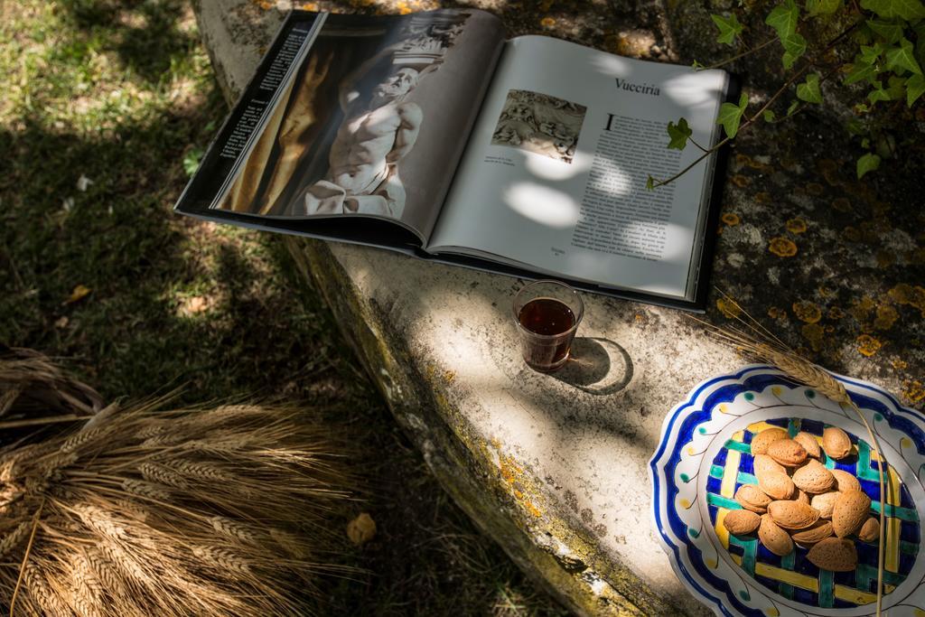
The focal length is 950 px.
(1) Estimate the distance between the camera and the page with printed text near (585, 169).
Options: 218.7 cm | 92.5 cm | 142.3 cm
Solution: 92.5 cm
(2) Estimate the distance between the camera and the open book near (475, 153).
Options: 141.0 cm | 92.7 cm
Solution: 92.7 cm
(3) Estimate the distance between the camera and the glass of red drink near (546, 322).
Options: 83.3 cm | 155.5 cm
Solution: 83.3 cm
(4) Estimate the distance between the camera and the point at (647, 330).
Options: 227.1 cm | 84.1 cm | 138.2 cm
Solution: 84.1 cm
